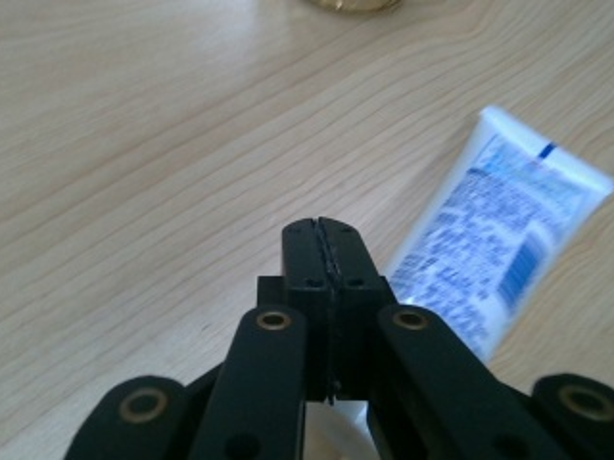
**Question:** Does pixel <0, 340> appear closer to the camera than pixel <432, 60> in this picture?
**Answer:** yep

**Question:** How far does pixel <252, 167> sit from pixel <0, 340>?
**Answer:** around 112 millimetres

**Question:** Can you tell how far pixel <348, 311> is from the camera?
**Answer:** around 80 millimetres

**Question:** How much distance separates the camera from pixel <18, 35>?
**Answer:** around 194 millimetres

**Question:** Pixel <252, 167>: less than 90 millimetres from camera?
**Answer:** nope

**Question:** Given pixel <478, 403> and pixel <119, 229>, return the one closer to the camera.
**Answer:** pixel <478, 403>

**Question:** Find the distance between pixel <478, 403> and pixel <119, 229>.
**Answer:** around 141 millimetres

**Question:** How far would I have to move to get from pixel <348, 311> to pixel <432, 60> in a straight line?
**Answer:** around 180 millimetres

